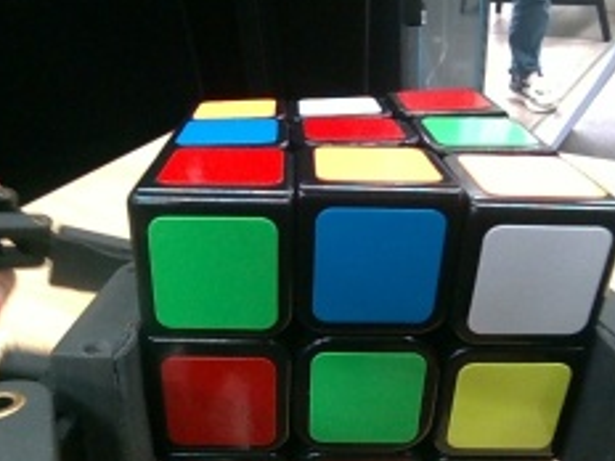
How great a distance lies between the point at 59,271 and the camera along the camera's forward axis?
0.218m

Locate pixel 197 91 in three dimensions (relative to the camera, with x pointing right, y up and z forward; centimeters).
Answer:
(-26.9, 33.8, 141.7)

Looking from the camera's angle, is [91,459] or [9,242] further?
[9,242]

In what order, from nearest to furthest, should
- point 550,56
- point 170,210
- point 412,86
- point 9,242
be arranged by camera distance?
point 170,210 < point 9,242 < point 412,86 < point 550,56

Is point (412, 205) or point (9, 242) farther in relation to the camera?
point (9, 242)

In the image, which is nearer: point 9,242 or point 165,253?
point 165,253

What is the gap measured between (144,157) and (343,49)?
0.923 meters

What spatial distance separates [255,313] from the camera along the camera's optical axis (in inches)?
2.84

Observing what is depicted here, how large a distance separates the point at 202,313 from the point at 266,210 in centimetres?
1.6

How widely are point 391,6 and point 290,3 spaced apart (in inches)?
9.38

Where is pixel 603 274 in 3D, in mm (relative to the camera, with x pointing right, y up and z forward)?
(37, -6, 73)

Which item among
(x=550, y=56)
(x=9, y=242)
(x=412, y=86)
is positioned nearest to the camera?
(x=9, y=242)

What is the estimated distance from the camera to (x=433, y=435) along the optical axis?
0.269 feet

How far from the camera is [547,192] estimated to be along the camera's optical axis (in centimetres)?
7.2

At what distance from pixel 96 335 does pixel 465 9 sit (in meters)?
1.908

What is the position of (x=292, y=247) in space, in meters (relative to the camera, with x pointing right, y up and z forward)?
(-0.002, -0.002, 0.069)

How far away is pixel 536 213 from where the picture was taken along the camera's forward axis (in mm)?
69

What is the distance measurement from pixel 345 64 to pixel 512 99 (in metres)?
1.063

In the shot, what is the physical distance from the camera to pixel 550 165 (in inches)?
3.14

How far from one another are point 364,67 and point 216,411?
140.9 centimetres

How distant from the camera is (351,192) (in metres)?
0.067

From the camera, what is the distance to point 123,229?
1.552ft

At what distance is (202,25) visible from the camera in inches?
54.15
